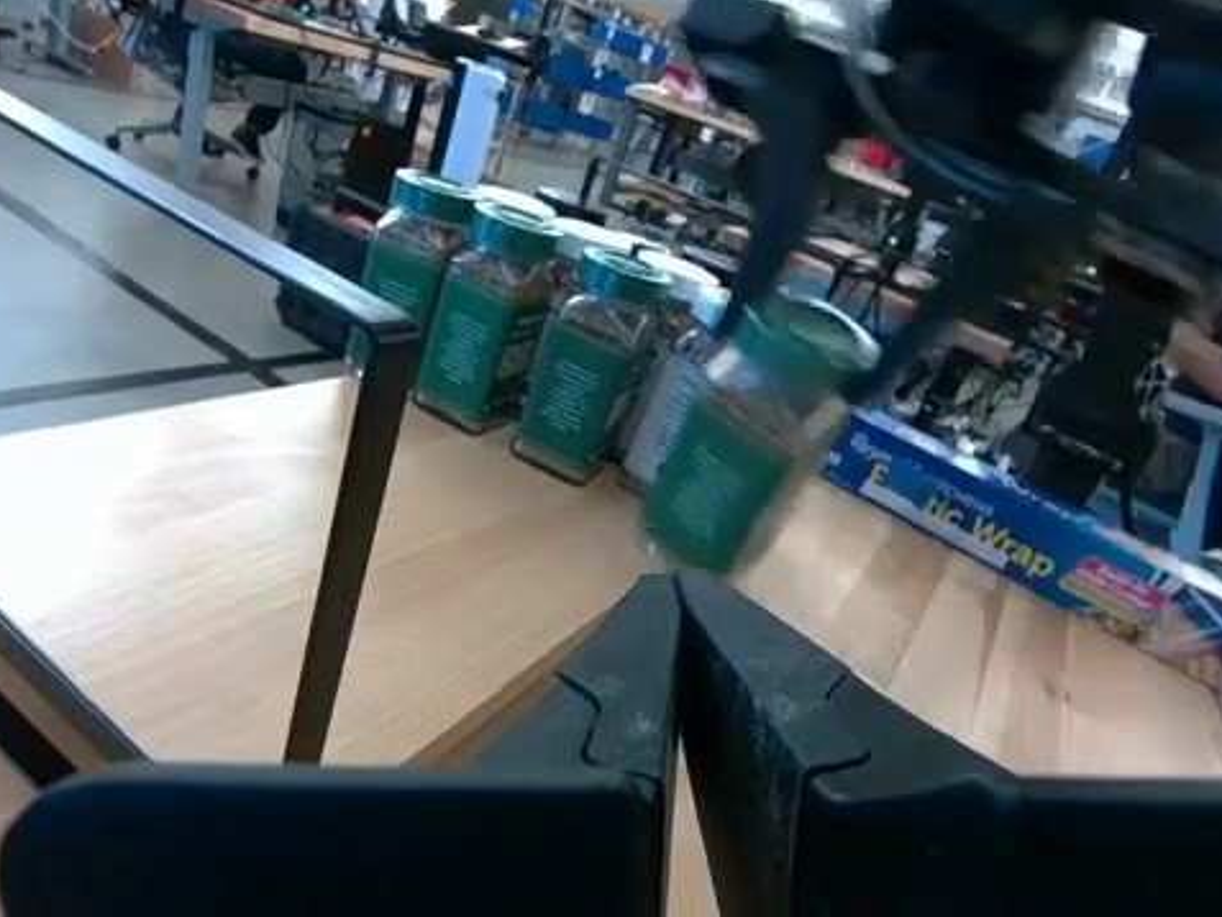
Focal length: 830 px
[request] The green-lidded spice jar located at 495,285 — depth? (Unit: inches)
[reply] About 15.3 inches.
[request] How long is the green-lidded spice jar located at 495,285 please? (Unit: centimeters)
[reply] About 10.7 centimeters.
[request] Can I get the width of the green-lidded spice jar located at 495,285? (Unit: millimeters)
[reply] About 52 millimeters.
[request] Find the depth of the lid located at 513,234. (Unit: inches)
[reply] About 15.1 inches.
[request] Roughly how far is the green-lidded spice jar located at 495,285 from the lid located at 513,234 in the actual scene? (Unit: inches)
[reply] About 1.0 inches.
